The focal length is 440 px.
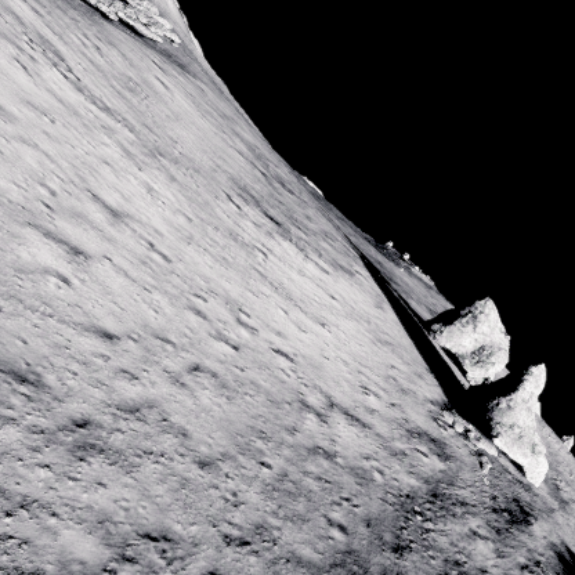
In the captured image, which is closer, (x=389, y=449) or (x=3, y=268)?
(x=3, y=268)

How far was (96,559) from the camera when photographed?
7.50 meters

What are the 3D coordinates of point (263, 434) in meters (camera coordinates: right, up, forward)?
(-0.69, -4.57, 13.27)

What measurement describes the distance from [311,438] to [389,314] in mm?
19707

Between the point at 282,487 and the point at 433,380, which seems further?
the point at 433,380

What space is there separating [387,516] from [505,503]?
10998mm

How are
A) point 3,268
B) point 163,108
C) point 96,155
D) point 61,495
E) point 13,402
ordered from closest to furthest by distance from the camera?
1. point 61,495
2. point 13,402
3. point 3,268
4. point 96,155
5. point 163,108

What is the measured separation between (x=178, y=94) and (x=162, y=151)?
9.20 meters

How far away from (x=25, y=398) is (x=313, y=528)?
25.5 ft

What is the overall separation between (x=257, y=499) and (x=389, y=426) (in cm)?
977

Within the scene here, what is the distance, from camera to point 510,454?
24306mm

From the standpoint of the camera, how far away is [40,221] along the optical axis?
42.2ft

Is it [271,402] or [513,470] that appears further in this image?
[513,470]

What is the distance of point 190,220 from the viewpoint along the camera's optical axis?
19.6m

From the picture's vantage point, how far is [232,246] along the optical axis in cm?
2095

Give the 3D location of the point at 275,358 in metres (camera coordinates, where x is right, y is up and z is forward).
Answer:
(-0.38, -2.83, 16.99)

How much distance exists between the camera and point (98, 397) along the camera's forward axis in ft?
33.5

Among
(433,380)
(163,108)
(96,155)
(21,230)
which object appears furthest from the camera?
(433,380)

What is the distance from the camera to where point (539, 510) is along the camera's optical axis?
23.1 meters

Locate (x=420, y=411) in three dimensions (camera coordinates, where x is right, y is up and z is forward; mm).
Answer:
(7379, -6856, 22998)

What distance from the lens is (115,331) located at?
1205cm

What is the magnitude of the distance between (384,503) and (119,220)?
43.7 feet

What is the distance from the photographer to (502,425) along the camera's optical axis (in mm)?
25176
